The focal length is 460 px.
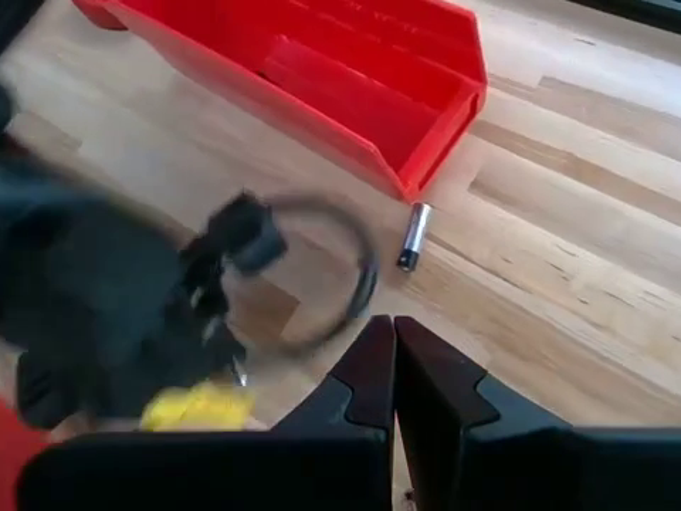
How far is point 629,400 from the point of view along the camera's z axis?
0.28m

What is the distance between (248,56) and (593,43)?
291 mm

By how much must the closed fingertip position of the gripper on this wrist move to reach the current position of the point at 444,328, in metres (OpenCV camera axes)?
(0.059, 0.032, 0.211)

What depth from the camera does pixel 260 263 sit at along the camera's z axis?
0.28m

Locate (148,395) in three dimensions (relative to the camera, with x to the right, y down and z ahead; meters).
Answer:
(-0.091, 0.067, 0.221)

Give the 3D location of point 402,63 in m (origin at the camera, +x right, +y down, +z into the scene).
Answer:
(0.047, -0.145, 0.346)

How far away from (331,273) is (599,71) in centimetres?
25.7

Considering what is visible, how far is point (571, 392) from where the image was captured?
0.29 meters

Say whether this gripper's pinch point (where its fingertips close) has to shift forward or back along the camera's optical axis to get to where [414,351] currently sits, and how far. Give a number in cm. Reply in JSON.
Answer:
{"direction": "back", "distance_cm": 2.5}

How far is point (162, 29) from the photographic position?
12.70 inches

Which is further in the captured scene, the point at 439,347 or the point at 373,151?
the point at 373,151

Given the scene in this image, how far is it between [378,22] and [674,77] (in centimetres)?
22.2

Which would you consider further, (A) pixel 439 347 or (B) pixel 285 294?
(B) pixel 285 294

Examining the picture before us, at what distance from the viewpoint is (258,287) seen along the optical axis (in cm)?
36.1

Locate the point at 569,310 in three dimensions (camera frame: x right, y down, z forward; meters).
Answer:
(0.154, 0.037, 0.304)

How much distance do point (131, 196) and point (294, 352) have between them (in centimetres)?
21.1

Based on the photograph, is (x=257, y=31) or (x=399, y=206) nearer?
(x=399, y=206)

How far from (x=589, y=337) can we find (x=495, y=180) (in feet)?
0.42

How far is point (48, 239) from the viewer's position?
15.5 centimetres

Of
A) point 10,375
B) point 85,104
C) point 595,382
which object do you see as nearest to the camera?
point 595,382

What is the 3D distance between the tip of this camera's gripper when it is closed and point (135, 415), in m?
0.17

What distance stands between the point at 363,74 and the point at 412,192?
13.2 centimetres

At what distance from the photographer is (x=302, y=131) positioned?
375 millimetres

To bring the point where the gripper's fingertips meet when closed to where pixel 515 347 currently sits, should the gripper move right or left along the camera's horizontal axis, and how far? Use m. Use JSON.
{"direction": "right", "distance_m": 0.104}

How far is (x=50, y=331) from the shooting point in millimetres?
164

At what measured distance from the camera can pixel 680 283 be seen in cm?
29.2

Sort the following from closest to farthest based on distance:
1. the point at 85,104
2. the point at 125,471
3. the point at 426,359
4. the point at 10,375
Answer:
the point at 125,471 → the point at 426,359 → the point at 10,375 → the point at 85,104
